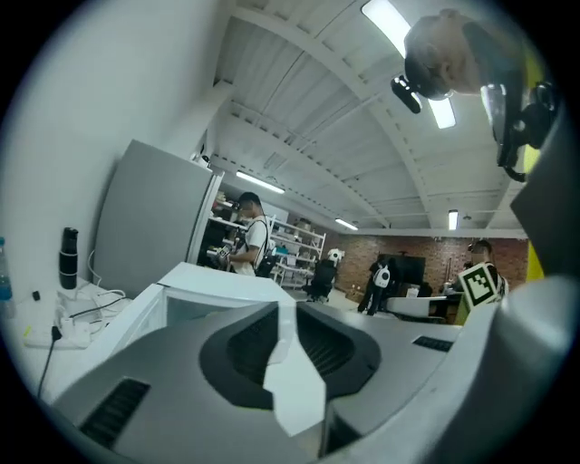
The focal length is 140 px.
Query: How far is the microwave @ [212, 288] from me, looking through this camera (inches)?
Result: about 14.7 inches
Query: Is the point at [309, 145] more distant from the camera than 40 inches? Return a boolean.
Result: true
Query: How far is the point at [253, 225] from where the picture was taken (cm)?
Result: about 120.7 centimetres
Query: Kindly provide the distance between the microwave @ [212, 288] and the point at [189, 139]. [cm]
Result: about 139.6 centimetres
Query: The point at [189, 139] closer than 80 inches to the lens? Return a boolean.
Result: true
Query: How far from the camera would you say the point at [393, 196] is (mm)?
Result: about 2727 millimetres
